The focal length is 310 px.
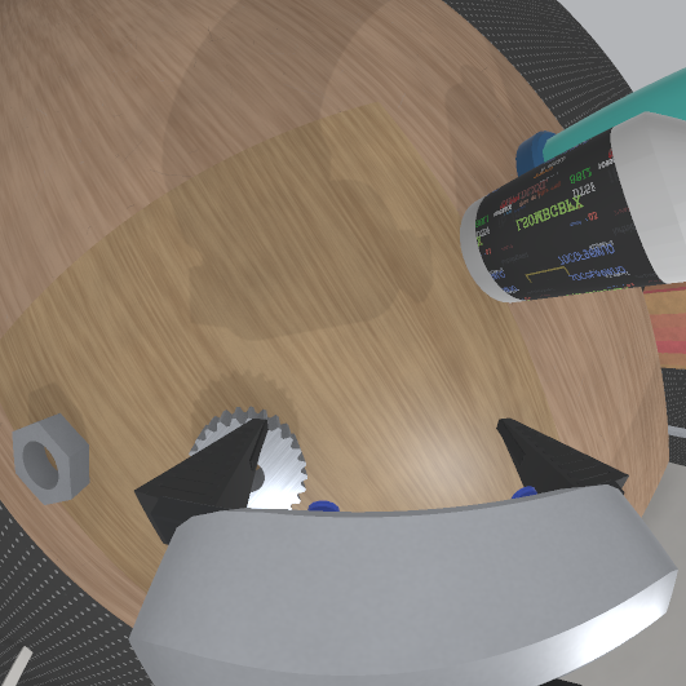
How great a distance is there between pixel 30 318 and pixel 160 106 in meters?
0.133

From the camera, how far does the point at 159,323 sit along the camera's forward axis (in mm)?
125

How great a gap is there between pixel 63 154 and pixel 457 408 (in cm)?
27.0

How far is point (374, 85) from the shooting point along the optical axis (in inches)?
5.88

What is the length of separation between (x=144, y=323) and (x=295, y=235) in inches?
3.19

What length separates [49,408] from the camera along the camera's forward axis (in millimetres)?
108

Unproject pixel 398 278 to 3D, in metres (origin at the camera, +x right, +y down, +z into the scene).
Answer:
(0.028, -0.032, 0.153)

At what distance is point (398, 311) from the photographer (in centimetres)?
15.3

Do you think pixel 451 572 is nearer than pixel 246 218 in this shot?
Yes

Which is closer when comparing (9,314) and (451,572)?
(451,572)

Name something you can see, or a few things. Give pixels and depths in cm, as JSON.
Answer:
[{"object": "bottle", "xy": [597, 216], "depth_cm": 7.9}, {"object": "nut", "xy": [39, 465], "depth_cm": 9.8}, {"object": "gear", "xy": [271, 459], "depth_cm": 11.7}]

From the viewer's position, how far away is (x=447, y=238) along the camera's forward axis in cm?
16.0

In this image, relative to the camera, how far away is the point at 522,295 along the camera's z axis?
0.147 meters

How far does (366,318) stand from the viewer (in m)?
0.149

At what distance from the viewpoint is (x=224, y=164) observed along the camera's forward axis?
0.130 m

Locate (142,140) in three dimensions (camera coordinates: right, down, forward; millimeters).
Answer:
(-106, -106, 118)

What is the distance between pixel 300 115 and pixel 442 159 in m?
0.087

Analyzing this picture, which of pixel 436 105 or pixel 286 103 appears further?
pixel 436 105
